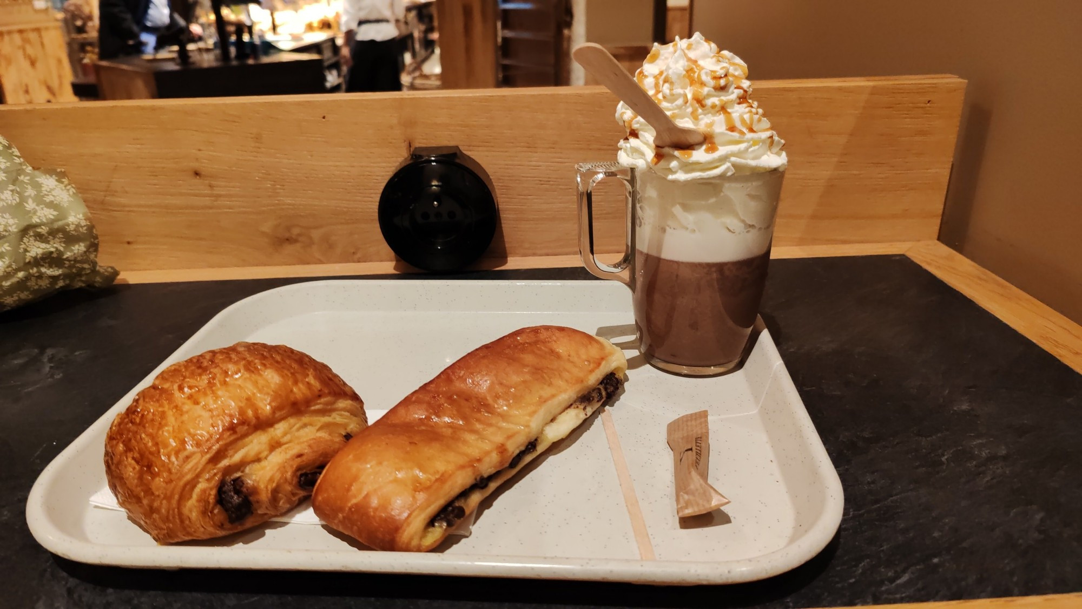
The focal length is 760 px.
The true length of the white serving tray at x=545, y=494, not its pixel size, is 36 centimeters.
The glazed pastry crust at x=456, y=434 measures 6 centimeters across.
A straight line from the hot chocolate at x=692, y=209 to the glazed pastry crust at x=456, y=434 would be 16 centimeters long.
The hot chocolate at x=692, y=209 measures 10 centimeters across.
